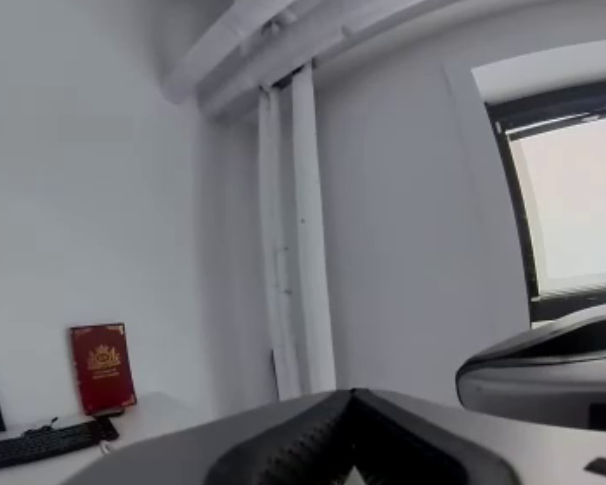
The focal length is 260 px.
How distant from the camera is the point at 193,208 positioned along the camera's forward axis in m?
1.103

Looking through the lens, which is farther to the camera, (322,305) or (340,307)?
(340,307)

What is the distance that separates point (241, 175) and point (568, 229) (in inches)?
60.28

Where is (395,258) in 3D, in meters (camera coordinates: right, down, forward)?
(0.326, 0.058, 0.881)

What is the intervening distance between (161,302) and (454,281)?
103.1 centimetres

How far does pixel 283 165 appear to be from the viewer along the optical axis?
3.309ft

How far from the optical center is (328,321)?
840 mm

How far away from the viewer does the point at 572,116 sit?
0.678 meters

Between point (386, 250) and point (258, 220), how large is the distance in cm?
72.6

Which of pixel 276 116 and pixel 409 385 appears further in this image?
pixel 276 116

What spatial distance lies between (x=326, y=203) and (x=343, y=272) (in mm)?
303

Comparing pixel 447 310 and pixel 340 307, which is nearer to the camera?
pixel 447 310

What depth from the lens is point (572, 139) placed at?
2.317 feet

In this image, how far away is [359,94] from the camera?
102.5 cm

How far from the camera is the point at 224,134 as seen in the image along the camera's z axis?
4.244ft

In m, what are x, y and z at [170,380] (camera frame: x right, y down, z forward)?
(-0.504, 0.498, 0.867)

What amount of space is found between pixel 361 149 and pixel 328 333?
71.4 cm

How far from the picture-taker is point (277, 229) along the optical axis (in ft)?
3.140

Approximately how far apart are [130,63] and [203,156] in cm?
53.1

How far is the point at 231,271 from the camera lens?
1185 mm

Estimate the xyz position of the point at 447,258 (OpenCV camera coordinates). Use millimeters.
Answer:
(466, 51, 761)
